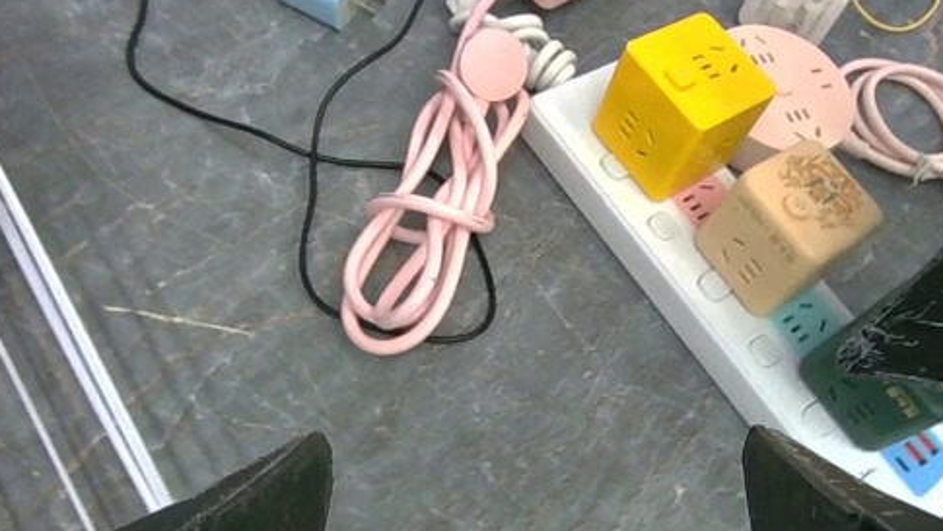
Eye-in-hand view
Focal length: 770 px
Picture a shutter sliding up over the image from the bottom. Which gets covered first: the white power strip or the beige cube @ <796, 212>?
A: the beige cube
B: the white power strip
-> B: the white power strip
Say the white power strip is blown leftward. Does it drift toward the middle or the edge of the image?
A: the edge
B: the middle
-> B: the middle
